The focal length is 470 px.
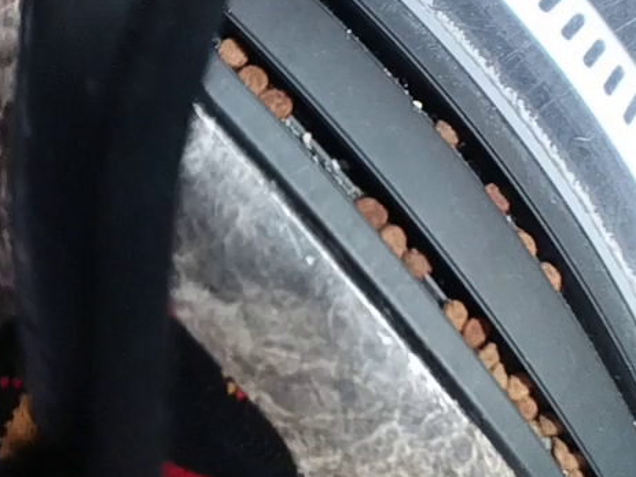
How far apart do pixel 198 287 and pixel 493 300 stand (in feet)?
0.232

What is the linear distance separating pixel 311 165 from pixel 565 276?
3.05 inches

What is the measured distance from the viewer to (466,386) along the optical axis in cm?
10.8

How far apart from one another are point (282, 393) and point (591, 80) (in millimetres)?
127

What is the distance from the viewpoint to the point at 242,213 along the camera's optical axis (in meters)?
0.100

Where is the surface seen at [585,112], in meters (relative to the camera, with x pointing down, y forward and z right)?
(-0.038, 0.122, 0.080)

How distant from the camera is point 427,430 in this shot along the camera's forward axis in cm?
10.4

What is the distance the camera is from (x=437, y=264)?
0.112 metres

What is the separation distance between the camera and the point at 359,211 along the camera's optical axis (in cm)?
10.7

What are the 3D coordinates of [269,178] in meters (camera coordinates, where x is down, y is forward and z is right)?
(-0.013, 0.102, -0.010)

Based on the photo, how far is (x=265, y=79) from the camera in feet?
0.357

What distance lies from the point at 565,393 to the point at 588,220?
4.8 cm

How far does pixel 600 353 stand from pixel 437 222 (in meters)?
0.067

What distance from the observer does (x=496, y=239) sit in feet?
0.372

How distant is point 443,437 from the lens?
4.13 inches

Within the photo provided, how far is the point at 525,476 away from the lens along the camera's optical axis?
0.359 ft

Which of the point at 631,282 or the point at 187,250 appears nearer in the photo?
the point at 187,250

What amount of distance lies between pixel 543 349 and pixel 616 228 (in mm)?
43

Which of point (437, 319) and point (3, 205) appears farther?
point (437, 319)

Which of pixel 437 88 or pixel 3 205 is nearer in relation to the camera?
pixel 3 205

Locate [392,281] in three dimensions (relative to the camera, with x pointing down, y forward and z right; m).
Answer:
(0.010, 0.106, 0.017)
